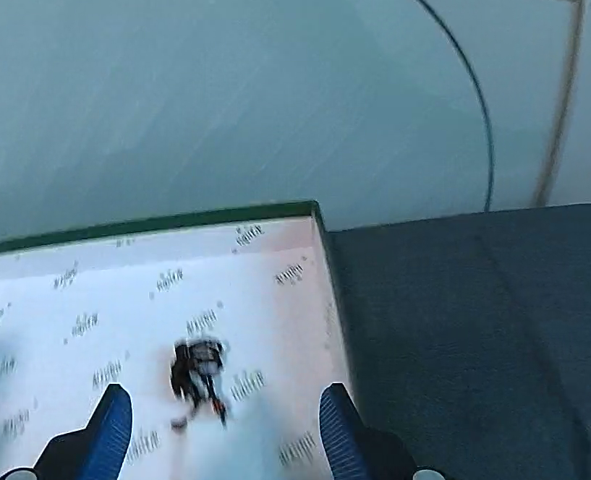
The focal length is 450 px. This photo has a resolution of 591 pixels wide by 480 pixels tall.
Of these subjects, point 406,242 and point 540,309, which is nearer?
point 540,309

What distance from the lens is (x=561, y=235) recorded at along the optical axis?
28.9cm

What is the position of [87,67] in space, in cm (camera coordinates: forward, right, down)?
(23.6, -12.1, -10.9)

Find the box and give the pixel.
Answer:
[322,282]

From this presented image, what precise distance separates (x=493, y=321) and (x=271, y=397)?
13.3cm

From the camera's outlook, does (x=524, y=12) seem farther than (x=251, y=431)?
Yes

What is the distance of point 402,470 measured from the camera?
79 millimetres

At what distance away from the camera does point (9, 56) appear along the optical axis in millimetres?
216

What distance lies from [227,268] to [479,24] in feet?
0.774

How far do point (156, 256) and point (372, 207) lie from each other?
16.6cm

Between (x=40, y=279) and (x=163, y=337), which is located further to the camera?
(x=40, y=279)

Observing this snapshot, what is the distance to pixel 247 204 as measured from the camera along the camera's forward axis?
0.321 meters

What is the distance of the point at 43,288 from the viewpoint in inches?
10.42

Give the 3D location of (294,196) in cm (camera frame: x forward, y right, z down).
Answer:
(32.4, -0.1, -3.1)

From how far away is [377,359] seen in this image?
0.220 meters

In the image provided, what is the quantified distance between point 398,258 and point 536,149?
0.174m

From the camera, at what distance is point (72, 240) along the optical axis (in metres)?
0.261

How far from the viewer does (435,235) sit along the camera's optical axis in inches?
11.48
